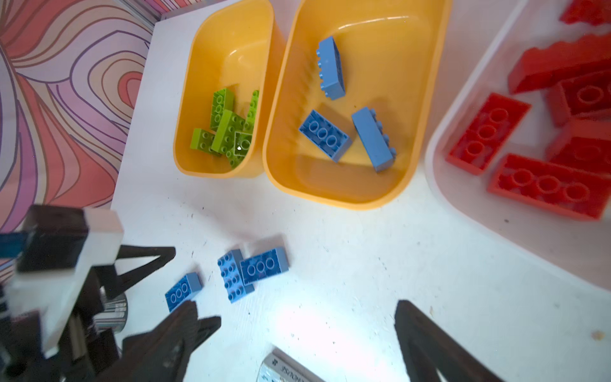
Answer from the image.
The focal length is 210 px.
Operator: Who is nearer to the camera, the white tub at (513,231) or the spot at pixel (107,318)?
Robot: the white tub at (513,231)
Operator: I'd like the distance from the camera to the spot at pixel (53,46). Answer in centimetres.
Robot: 45.5 cm
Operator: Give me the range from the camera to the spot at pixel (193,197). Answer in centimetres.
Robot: 40.1 cm
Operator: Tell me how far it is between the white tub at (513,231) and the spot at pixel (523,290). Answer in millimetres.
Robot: 48 mm
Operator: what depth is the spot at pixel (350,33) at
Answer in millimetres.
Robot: 292 mm
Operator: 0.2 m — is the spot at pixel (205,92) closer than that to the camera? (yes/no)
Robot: no
